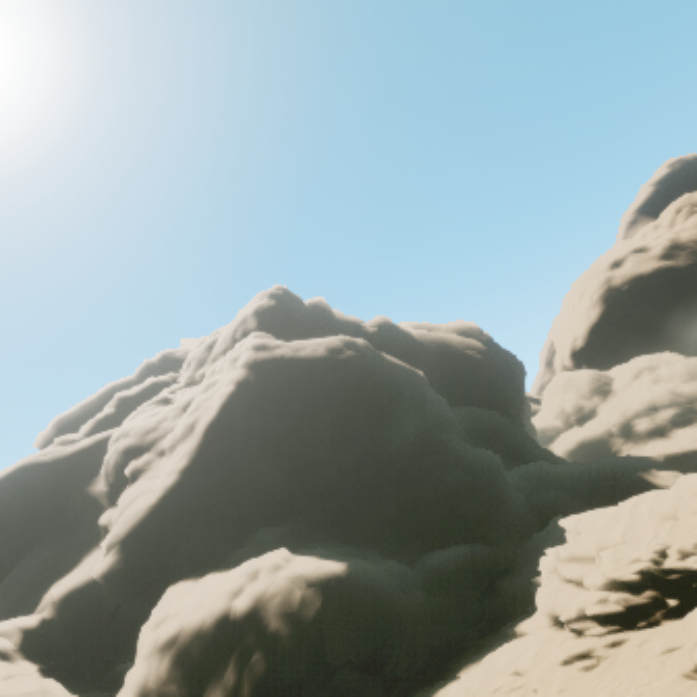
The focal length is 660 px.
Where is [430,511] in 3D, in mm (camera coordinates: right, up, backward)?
(4662, -9320, -36656)

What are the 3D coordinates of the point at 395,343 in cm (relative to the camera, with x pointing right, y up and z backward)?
(472, 10, -6454)

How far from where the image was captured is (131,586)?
32.8 m

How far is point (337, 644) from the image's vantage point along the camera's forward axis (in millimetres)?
25289

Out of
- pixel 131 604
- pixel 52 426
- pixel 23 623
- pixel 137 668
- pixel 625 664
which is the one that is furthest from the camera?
pixel 52 426

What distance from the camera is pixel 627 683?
15590 mm

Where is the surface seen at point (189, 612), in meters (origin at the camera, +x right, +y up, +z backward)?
(-6.19, -10.61, -26.40)

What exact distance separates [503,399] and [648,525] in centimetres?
4010

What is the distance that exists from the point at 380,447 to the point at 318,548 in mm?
11548

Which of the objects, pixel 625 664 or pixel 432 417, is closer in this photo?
pixel 625 664

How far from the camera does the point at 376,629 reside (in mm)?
26620

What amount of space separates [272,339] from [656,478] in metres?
29.5

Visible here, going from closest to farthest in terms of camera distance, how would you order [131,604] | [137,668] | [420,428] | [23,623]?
[137,668] < [131,604] < [23,623] < [420,428]

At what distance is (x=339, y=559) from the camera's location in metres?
28.8

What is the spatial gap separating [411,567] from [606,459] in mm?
22248

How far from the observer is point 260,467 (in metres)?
40.2

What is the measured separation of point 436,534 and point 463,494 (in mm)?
2909

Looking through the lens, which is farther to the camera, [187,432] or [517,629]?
[187,432]

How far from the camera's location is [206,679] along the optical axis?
2396 centimetres

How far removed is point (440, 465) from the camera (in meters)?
40.0

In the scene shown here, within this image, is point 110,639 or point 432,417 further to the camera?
point 432,417

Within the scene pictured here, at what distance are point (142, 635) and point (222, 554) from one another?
21.1 ft

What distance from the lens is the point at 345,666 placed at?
24508 millimetres
